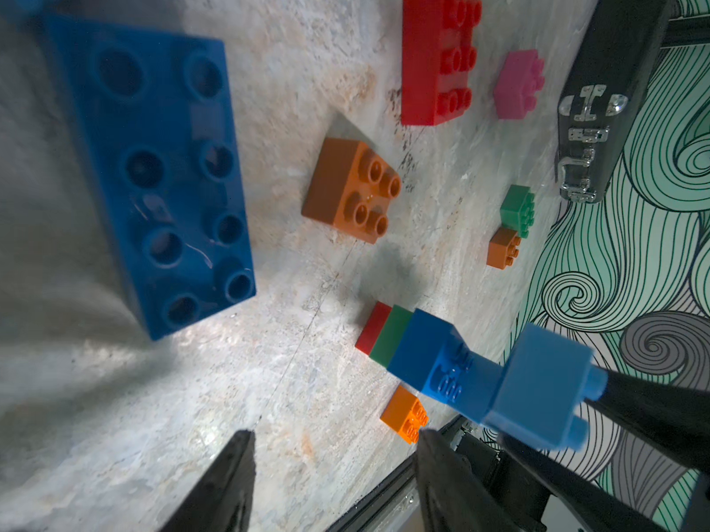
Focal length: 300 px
measured fingertip distance to the green brick @ <389, 338> = 8 cm
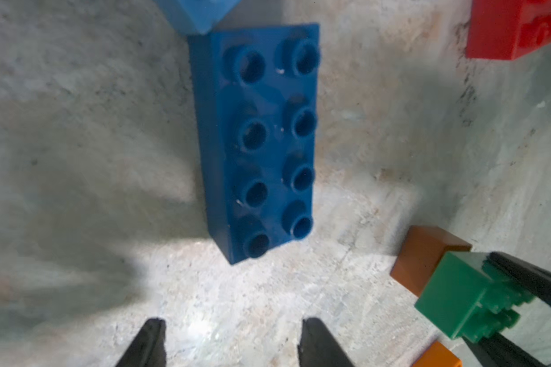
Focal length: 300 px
measured fingertip distance to the green lego brick @ <468, 299> = 11 cm
